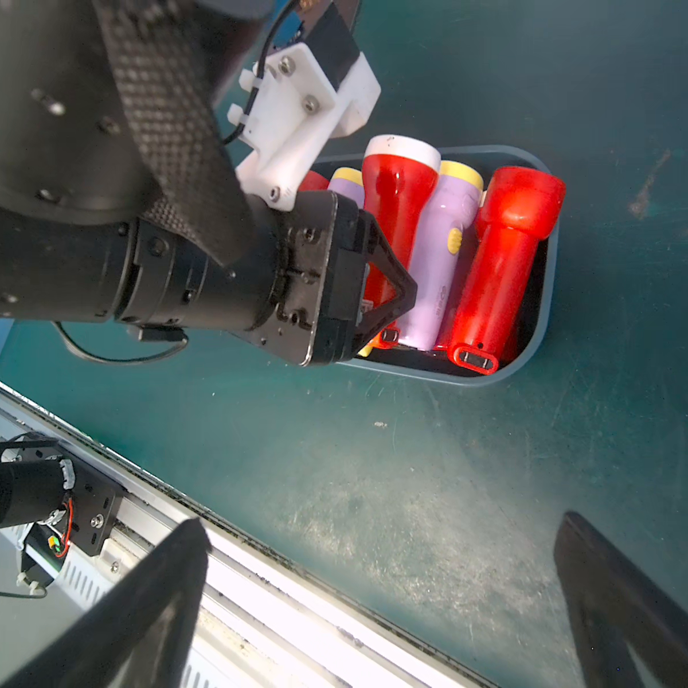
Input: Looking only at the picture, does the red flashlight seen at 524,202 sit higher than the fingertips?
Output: Yes.
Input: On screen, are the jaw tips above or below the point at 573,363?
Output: Below.
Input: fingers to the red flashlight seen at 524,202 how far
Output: Roughly 20.6 cm.
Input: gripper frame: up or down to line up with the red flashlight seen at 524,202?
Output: Up.
